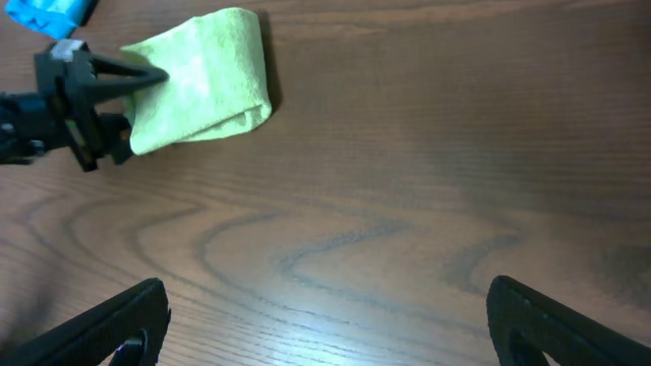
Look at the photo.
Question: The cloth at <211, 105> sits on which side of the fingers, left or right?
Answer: The answer is left.

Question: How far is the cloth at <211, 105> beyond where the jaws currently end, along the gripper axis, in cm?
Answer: 24.4 centimetres.

